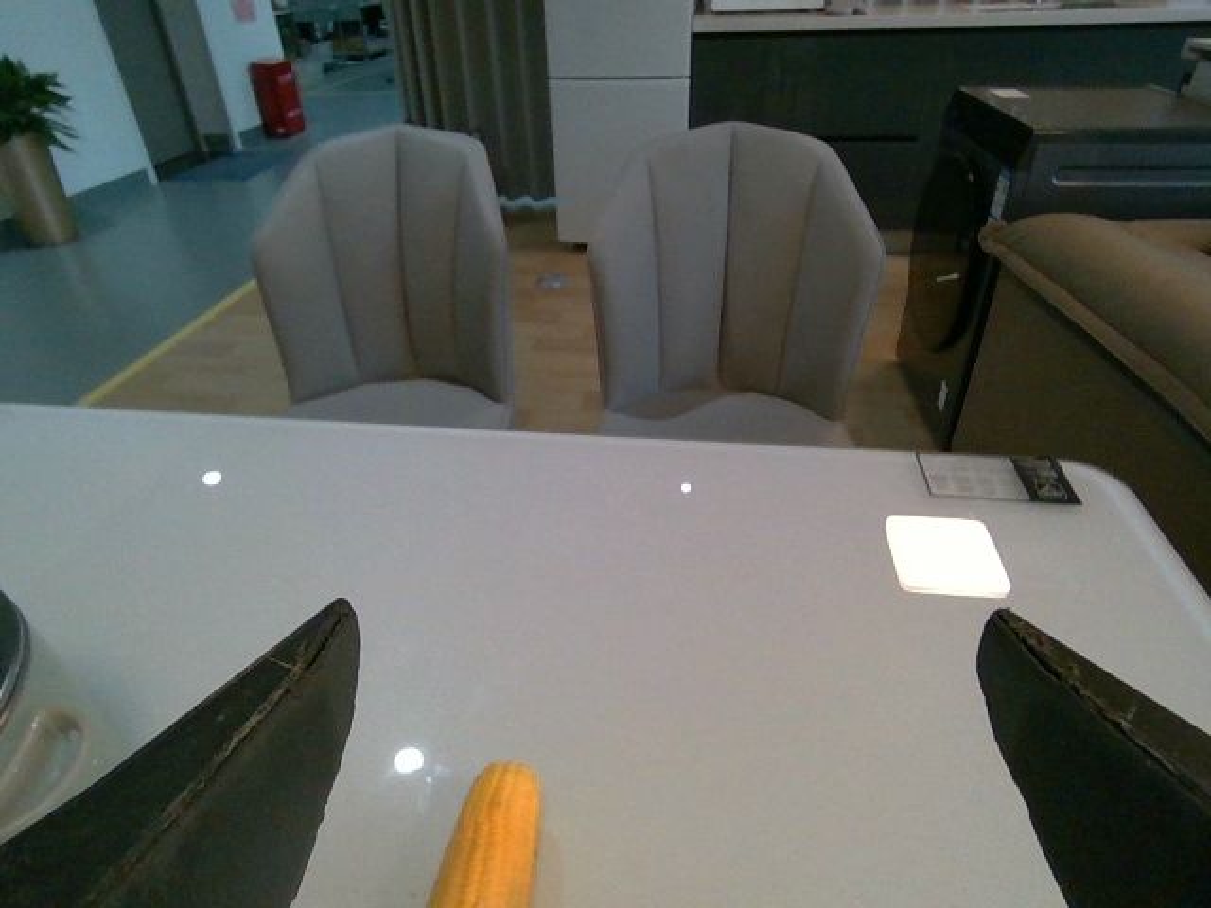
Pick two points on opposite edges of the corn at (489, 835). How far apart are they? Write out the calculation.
Real size ≈ 4.4 cm
Opposite edges: (453, 832), (537, 841)
Apparent size = sqrt((537 - 453)^2 + (841 - 832)^2) = 84 px
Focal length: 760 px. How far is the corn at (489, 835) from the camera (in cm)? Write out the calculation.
Distance from the camera = focal length * real size / apparent size = 760 * 4.4 / 84 = 39.8 cm
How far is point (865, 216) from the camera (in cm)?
111.4
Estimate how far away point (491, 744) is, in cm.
49.3
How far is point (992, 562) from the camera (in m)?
0.645
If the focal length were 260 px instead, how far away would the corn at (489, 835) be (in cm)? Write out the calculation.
Distance from the camera = focal length * real size / apparent size = 260 * 4.4 / 84 = 13.6 cm
